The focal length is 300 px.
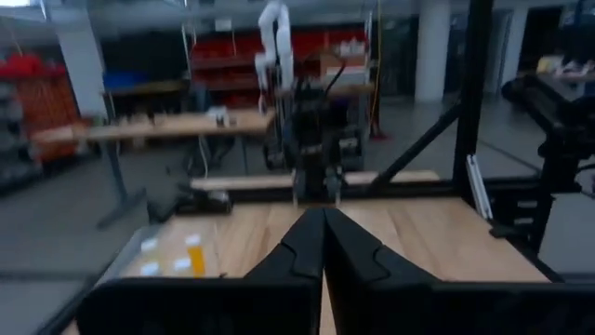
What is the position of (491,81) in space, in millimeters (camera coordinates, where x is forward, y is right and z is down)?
(4860, 3121, -1452)

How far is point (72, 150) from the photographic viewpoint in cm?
407.3

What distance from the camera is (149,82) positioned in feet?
13.161

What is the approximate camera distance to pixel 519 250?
550 mm

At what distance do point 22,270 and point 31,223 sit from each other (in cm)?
85.9

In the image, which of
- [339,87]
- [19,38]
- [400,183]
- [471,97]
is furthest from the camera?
[19,38]

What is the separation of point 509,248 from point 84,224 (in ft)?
10.223

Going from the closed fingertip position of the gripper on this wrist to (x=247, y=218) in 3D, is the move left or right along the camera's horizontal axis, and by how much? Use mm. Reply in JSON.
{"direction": "left", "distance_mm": 137}

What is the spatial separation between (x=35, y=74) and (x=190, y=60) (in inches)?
72.20

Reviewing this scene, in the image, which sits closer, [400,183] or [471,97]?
[471,97]

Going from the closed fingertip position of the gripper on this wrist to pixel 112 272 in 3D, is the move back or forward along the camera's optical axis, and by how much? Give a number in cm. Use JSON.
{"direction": "forward", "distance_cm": 37.5}

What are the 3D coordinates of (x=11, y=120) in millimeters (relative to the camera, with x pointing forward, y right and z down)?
(3495, -3382, -587)

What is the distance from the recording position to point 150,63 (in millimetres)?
4247

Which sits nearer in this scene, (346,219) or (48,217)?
(346,219)

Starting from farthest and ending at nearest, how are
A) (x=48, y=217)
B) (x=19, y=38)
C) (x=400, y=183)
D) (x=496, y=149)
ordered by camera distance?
(x=19, y=38) → (x=496, y=149) → (x=48, y=217) → (x=400, y=183)

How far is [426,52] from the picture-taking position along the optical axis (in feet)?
14.752

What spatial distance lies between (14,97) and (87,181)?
4.161ft

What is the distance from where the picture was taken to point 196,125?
239.6 cm

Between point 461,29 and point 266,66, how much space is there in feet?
12.081

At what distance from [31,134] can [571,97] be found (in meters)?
4.886

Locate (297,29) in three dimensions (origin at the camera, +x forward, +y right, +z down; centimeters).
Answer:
(403.2, -2.7, -189.8)

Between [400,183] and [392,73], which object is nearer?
[400,183]

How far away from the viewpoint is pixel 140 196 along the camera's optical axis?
3093 millimetres

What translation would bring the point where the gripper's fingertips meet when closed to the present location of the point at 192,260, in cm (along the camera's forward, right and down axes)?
(42.0, -19.9, 13.9)

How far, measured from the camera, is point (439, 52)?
4.466m

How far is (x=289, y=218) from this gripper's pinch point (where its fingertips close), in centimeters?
62.5

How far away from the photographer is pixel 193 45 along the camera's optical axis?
4035mm
